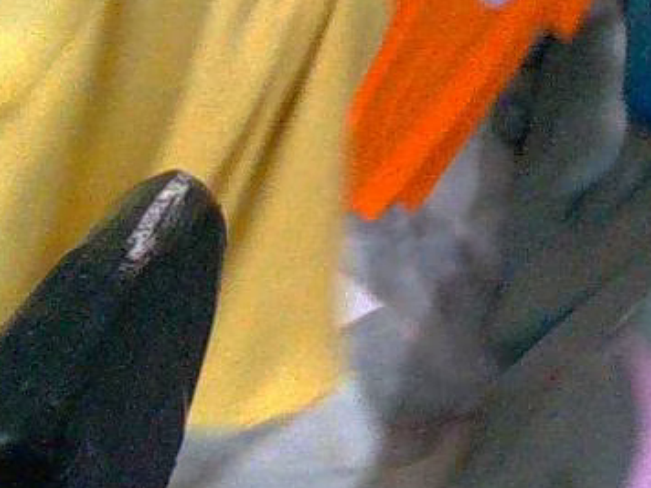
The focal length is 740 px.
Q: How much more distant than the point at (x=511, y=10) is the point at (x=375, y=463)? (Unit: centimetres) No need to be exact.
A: 14 cm.
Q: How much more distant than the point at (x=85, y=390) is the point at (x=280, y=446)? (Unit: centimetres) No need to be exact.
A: 92 cm.
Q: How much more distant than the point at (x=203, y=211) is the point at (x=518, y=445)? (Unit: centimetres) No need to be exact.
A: 78 cm.
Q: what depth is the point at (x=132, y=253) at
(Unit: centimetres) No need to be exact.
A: 8 cm.
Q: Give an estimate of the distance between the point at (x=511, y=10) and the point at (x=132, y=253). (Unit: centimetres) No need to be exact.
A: 90 cm.
